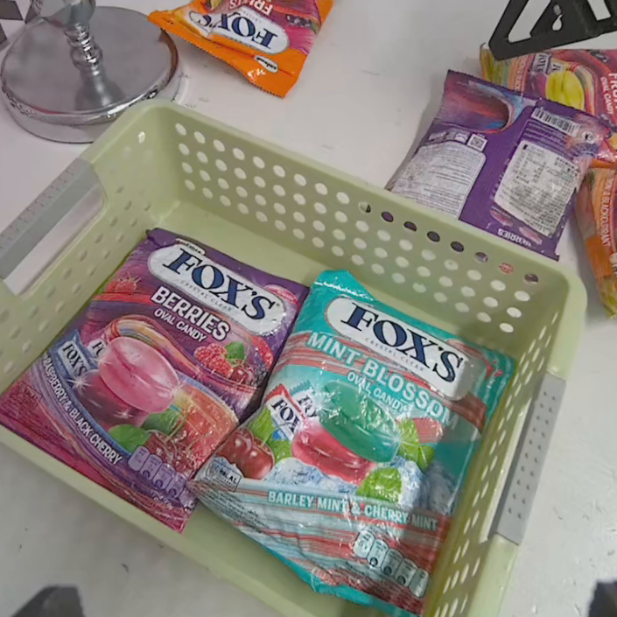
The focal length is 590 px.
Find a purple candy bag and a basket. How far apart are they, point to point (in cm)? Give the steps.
Purple candy bag: pixel (505, 152), depth ≈ 45.3 cm
Basket: pixel (172, 171), depth ≈ 43.5 cm
Offset in the image plane ≈ 25.2 cm
Depth offset = 45.3 - 43.5 = 1.8 cm
Total distance = sqrt(offset in the image plane^2 + depth offset^2) = sqrt(25.2^2 + 1.8^2) = 25.3 cm
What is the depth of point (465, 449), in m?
0.337
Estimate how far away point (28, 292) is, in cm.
35.5
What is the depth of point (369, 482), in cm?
31.6
